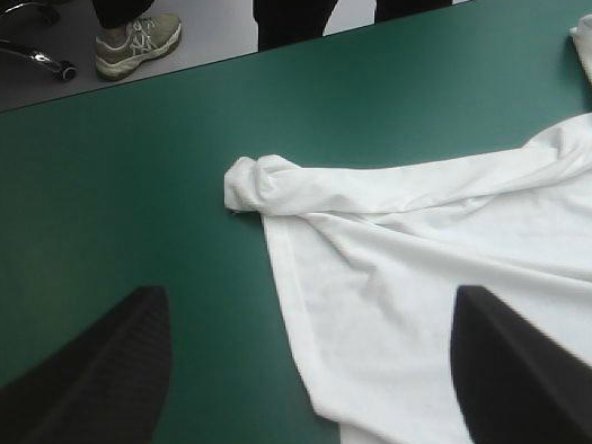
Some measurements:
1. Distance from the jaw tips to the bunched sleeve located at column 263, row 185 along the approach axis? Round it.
39 cm
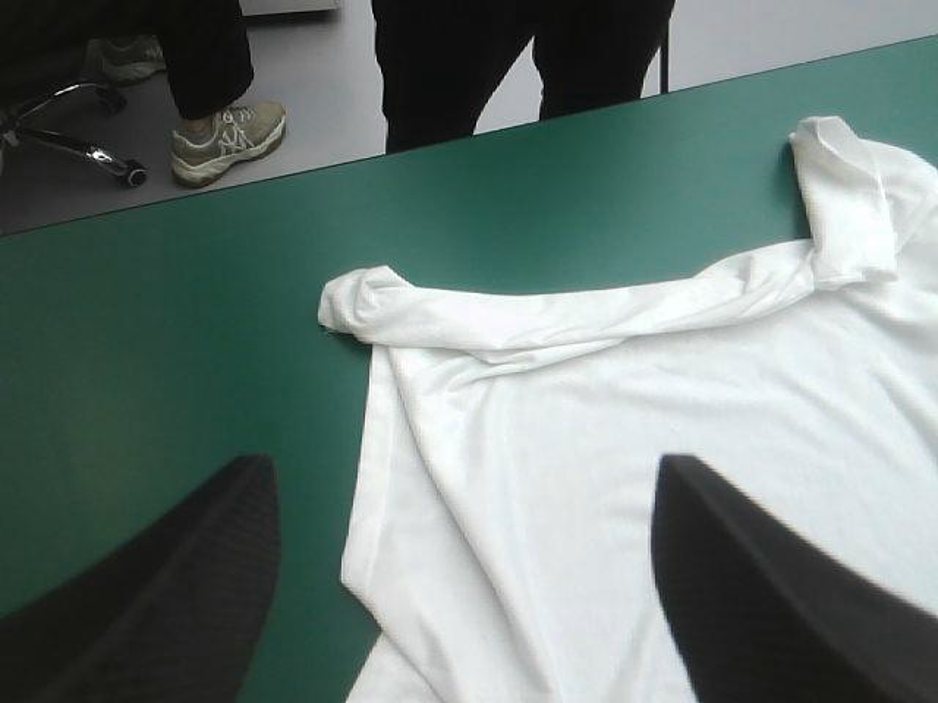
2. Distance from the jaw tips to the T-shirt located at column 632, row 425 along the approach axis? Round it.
34 cm
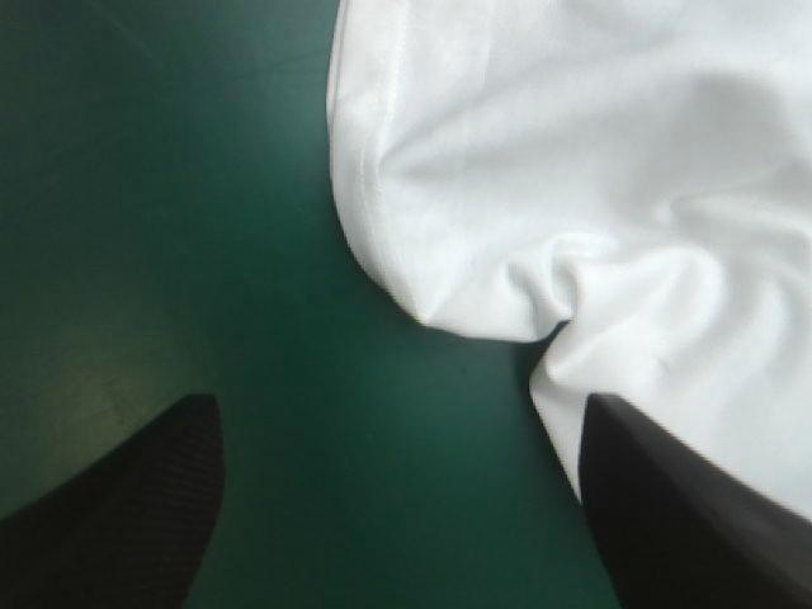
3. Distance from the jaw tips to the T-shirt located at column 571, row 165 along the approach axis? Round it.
11 cm
